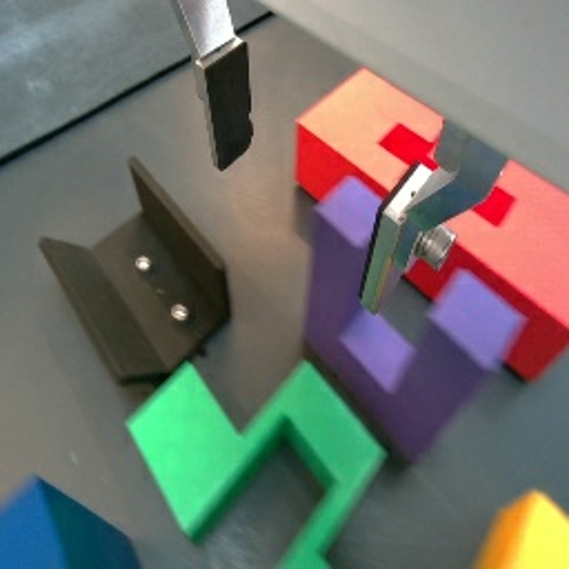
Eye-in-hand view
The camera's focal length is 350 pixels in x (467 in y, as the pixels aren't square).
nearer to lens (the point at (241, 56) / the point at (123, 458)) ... the point at (241, 56)
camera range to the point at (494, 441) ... 22.8 cm
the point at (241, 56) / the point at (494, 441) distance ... 23.4 cm
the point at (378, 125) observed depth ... 29.7 cm
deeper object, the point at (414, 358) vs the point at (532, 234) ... the point at (532, 234)
